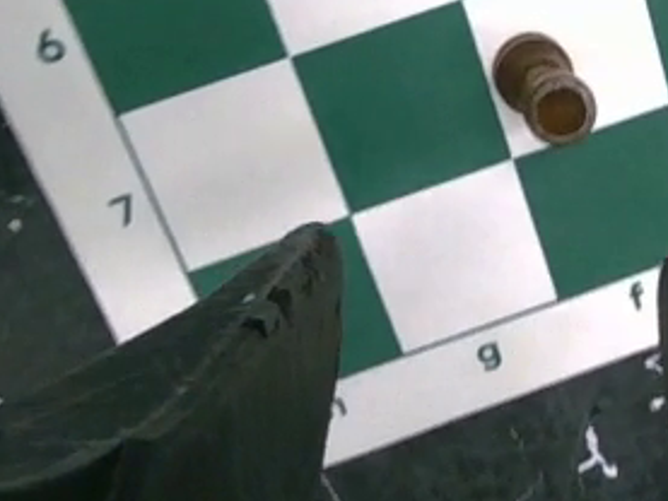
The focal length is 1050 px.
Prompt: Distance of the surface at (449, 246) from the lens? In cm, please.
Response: 23.2 centimeters

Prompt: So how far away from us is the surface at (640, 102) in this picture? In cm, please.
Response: 21.8 centimeters

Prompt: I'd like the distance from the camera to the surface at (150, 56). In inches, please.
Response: 8.4 inches

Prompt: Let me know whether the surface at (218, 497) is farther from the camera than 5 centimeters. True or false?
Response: True

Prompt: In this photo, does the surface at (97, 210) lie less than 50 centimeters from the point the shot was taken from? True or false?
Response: True

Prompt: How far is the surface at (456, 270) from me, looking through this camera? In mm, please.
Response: 234 millimeters

